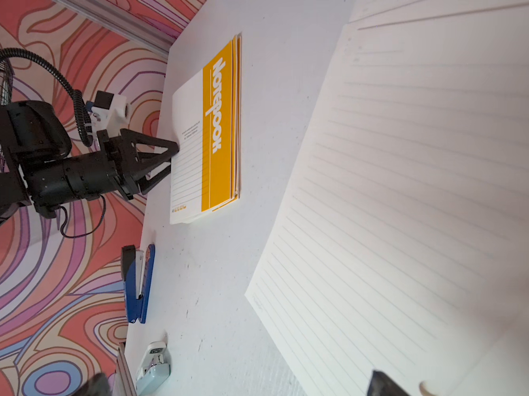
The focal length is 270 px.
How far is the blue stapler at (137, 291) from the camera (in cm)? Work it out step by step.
True size: about 13.5 cm
Edge pixels: (137, 249), (137, 320)
Size in the image = 320 - 249 = 71 px
Depth = focal length * true size / size in the image = 270 * 13.5 / 71 = 51.3 cm
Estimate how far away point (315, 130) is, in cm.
21.4
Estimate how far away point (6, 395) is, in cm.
59.4
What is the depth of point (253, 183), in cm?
28.3
